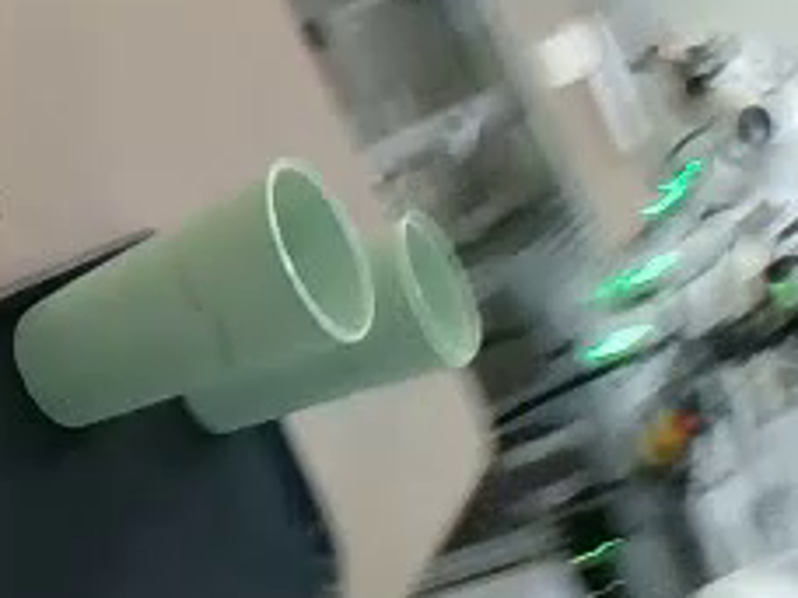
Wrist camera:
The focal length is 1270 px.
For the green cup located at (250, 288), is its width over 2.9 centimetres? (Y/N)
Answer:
Y
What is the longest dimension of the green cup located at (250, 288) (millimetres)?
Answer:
about 167 millimetres
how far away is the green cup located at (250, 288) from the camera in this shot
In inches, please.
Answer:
about 21.2 inches
